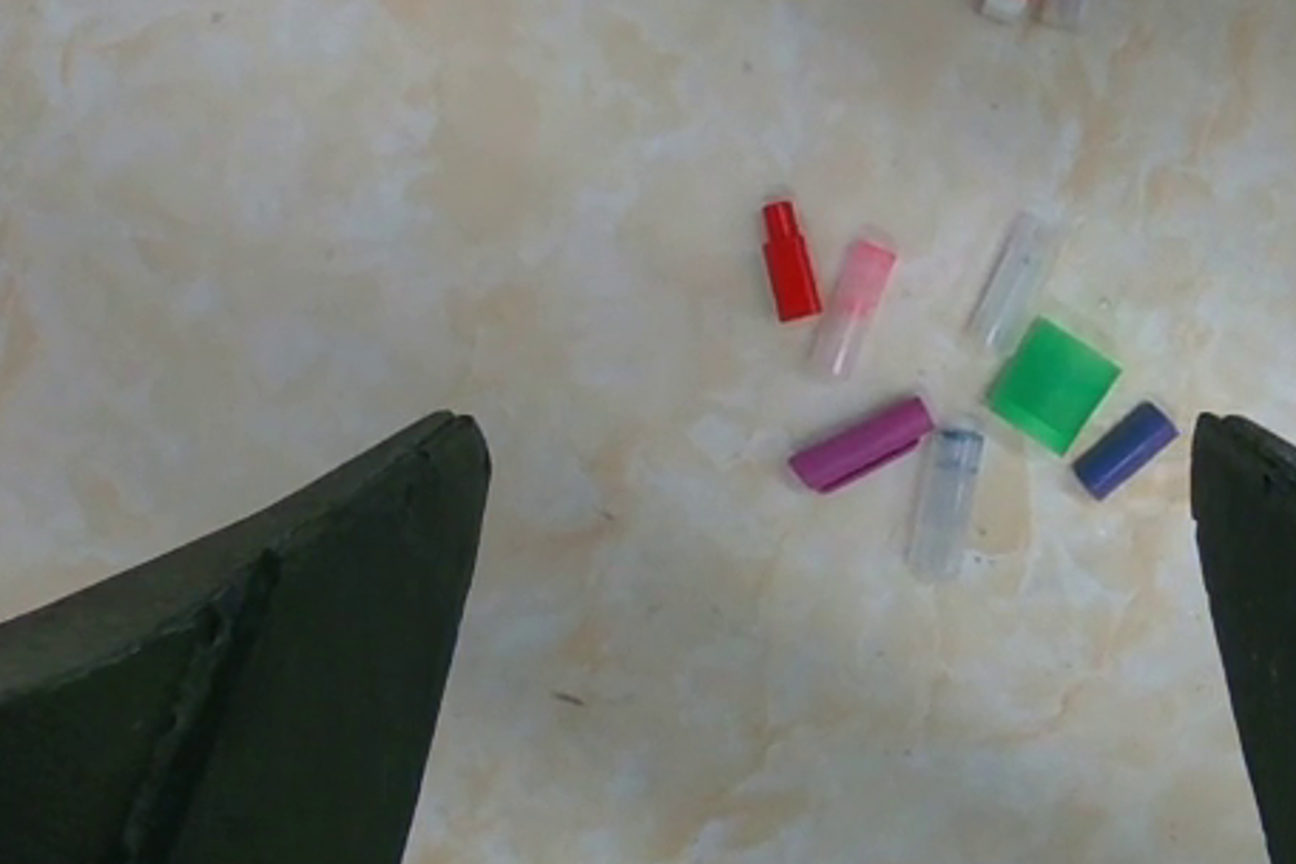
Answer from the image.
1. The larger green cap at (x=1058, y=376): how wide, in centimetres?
Something like 3 centimetres.
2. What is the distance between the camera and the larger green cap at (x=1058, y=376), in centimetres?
Somewhere near 34 centimetres.
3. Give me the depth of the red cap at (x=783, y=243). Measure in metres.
It's about 0.35 metres away.
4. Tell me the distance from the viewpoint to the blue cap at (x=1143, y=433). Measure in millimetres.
346 millimetres, roughly.
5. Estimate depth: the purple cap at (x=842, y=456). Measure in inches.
About 14 inches.
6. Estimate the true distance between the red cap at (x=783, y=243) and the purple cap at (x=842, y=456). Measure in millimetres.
roughly 63 millimetres
